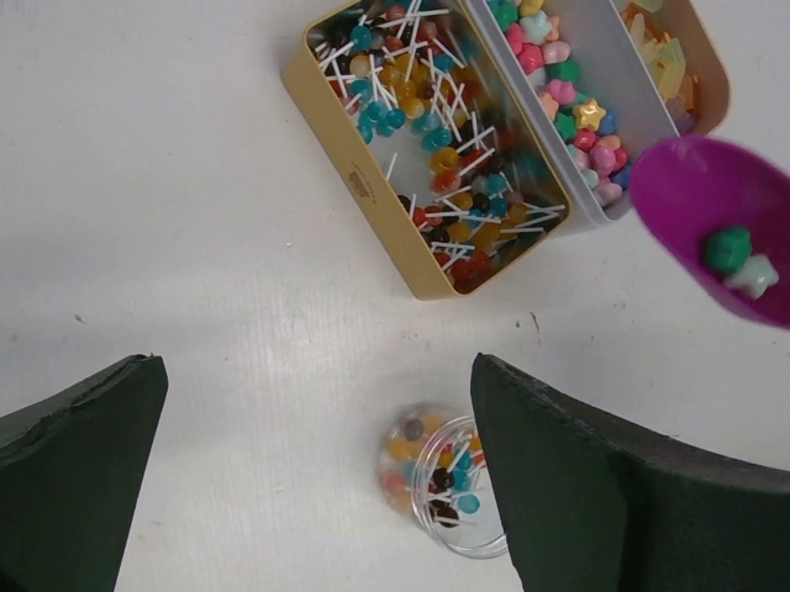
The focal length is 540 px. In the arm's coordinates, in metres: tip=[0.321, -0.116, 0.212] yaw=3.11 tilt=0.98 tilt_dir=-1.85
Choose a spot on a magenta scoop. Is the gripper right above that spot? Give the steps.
Magenta scoop: at (706, 188)
Spot straight below the gripper: (211, 349)
Error right in the image ≈ 0.203 m
Error up in the image ≈ 0.078 m
Image right, in the arm's axes = (cos(yaw), sin(yaw)) = (cos(3.11), sin(3.11)) = (-1.000, 0.032)
Image up, in the arm's axes = (-sin(yaw), cos(yaw)) = (-0.032, -1.000)
Move = error right · image right + error up · image up = 0.203 · (-1.000, 0.032) + 0.078 · (-0.032, -1.000) = (-0.205, -0.072) m
Target = tip + move = (0.321, -0.116) + (-0.205, -0.072) = (0.116, -0.188) m
Length of the move = √((-0.205)² + (-0.072)²) = 0.217 m
Lined up (within 0.02 m)? 0.217 ≥ 0.02, so no
